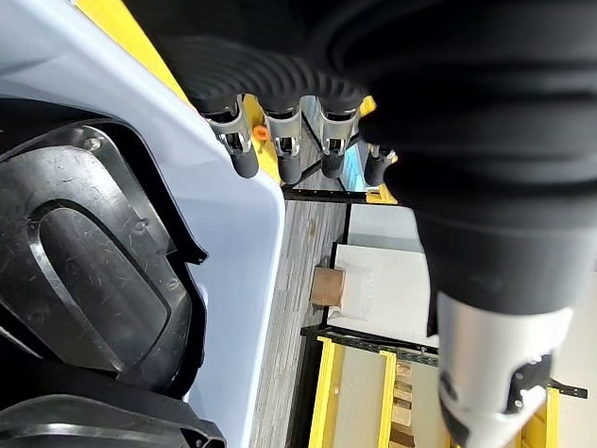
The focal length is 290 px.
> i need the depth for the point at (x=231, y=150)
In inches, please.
It's roughly 6.1 inches from the lens.
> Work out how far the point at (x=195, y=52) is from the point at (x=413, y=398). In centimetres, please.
Just about 140.8 centimetres.
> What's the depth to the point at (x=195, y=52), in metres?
Close to 0.080 metres.
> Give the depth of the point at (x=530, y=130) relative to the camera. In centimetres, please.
4.4 centimetres, roughly.
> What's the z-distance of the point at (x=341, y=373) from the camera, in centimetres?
Maybe 130.9 centimetres.
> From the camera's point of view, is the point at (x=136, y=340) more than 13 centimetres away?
Yep
